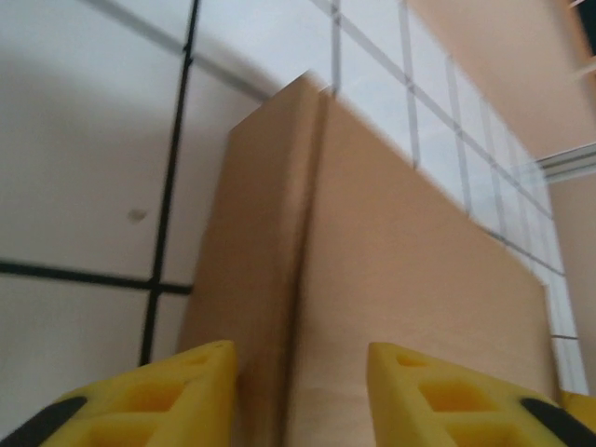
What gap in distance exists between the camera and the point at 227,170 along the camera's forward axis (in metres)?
0.15

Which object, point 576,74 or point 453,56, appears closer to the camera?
point 453,56

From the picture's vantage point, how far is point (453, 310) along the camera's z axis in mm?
174

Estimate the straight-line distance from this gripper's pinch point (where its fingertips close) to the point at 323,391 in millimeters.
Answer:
18

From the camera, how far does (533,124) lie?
1.974 ft

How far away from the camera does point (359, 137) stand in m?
0.14

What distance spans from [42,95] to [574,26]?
0.54 meters

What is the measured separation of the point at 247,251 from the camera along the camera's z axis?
0.12 metres

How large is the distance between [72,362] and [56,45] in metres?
0.10

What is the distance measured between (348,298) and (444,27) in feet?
1.36

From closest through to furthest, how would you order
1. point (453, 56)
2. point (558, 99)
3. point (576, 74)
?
1. point (453, 56)
2. point (576, 74)
3. point (558, 99)

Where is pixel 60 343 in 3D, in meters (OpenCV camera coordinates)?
(-0.068, 0.034, 0.105)

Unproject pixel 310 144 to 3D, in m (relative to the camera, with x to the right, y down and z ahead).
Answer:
(0.005, -0.028, 0.126)

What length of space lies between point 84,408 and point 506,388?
0.07 metres

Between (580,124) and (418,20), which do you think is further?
(580,124)

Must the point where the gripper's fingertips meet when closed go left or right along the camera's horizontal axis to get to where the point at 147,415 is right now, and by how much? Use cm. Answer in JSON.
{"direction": "left", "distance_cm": 2.6}

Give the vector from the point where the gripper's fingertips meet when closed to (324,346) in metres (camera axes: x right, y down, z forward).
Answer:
(0.007, 0.001, 0.014)

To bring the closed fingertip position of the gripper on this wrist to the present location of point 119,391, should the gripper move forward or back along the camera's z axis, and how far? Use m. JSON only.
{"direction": "back", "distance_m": 0.027}

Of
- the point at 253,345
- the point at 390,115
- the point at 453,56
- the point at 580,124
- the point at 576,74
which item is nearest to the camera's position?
the point at 253,345

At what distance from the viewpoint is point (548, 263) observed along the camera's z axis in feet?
1.80

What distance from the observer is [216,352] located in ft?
0.27

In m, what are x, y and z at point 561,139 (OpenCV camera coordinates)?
(0.470, -0.153, 0.646)

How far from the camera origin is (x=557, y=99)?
0.54 m

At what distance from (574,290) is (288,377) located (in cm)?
72.8

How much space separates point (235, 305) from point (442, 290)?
0.340 ft

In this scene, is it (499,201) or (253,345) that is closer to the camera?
(253,345)

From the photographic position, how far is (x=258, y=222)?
0.399 ft
